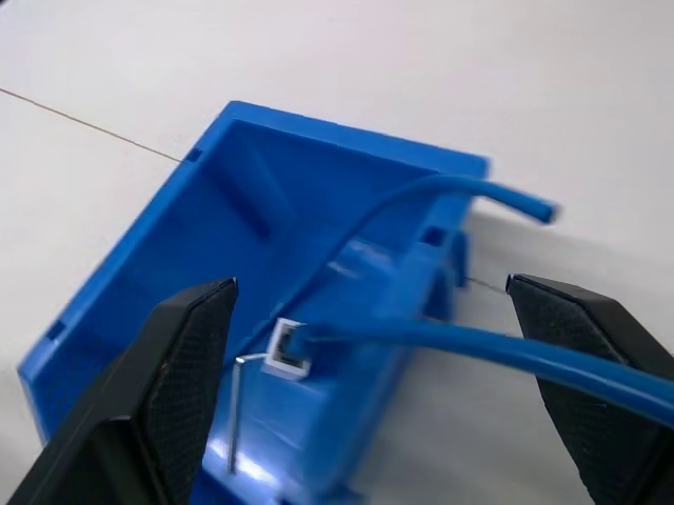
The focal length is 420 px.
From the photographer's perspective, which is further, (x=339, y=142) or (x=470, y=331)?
(x=339, y=142)

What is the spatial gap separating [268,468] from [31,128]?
40.1 centimetres

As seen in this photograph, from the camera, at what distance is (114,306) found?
6.60 inches

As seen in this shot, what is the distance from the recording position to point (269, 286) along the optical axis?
220 millimetres

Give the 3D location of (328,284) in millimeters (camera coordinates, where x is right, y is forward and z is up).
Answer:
(-2, 215, -17)

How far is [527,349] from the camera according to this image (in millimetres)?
63

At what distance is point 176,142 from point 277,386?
0.213 m

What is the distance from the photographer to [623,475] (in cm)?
6.4

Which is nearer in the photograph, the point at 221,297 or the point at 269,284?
the point at 221,297

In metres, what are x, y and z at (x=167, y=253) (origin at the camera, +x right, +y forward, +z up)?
(-0.071, 0.179, 0.000)

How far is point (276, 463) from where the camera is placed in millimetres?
183

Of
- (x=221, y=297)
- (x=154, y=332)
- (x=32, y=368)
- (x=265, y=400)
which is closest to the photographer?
(x=154, y=332)

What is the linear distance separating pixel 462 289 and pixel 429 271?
0.232ft

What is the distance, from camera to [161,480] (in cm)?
6.2

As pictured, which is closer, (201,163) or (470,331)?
(470,331)

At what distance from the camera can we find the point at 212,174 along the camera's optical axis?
0.185 metres

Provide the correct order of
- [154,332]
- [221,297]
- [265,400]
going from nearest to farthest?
[154,332] < [221,297] < [265,400]

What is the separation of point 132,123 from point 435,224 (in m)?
0.310

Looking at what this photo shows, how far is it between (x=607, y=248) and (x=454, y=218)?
9.9 cm

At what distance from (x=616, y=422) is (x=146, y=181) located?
0.314m

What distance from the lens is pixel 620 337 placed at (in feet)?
0.223

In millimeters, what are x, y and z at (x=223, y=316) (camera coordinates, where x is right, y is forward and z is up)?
(-24, 94, -14)

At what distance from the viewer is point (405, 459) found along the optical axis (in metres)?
0.163
